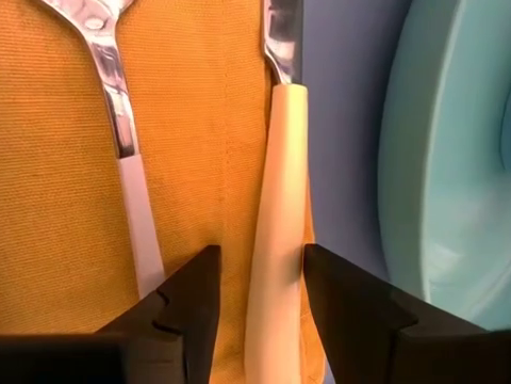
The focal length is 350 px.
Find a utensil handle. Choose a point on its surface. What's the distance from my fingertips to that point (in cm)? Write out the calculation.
Where the fingertips would meet: at (258, 255), depth: about 11.0 cm
Utensil handle: at (272, 332), depth: about 10.0 cm
Forward = object depth - fingertip depth = 10.0 - 11.0 = -1.0 cm
Right of the fingertips: about 0.3 cm
Down from the fingertips: about 2.1 cm
Straight-line distance = sqrt(forward^2 + right^2 + down^2) = sqrt((-1.0)^2 + 0.3^2 + 2.1^2) = 2.3 cm
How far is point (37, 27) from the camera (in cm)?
7.3
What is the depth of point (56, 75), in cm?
7.5
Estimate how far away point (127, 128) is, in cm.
8.2
